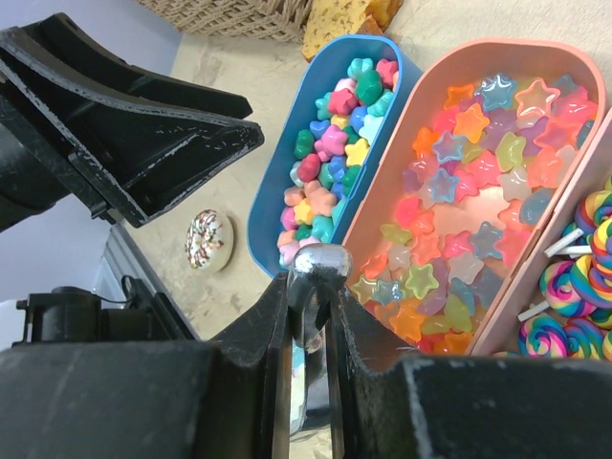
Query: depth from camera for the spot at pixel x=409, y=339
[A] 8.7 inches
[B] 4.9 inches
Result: A
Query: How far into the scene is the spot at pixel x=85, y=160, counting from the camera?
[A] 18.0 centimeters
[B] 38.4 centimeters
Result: A
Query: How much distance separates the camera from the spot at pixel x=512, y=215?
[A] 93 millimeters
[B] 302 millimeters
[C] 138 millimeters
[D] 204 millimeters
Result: D
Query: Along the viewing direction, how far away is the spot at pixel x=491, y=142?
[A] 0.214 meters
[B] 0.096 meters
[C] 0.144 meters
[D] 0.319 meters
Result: A
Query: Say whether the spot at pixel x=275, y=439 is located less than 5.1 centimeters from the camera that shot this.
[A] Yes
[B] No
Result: B
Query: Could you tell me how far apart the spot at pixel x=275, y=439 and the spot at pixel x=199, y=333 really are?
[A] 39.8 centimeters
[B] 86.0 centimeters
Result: A
